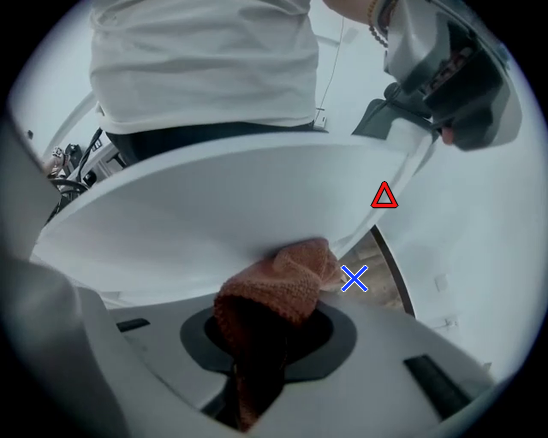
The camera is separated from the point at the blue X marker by 741mm.
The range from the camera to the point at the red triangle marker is 85mm.
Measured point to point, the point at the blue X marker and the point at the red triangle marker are 905mm apart.
